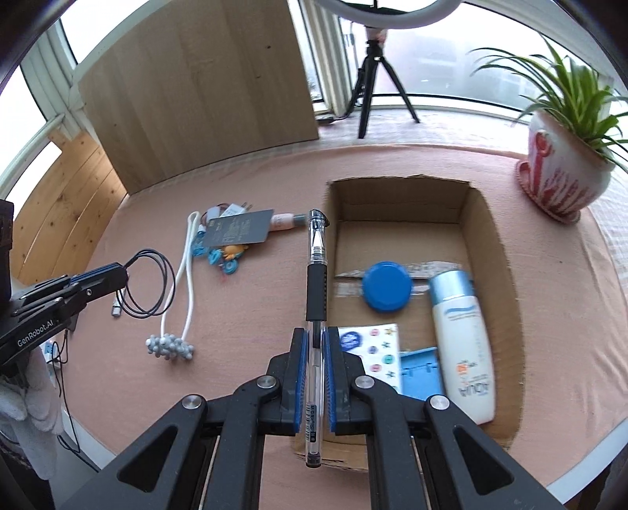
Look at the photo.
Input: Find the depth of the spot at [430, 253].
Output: That's 24.4 cm.
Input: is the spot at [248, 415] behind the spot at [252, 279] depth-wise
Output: no
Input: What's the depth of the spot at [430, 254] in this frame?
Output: About 24.3 cm from the camera.
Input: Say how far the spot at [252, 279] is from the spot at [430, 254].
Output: Looks like 20.4 cm.
